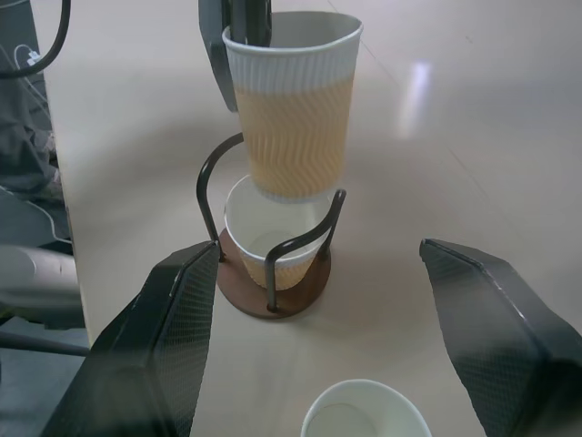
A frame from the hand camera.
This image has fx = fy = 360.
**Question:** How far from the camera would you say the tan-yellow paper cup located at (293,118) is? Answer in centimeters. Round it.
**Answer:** about 16 cm

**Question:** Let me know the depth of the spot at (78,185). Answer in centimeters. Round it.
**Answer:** about 35 cm

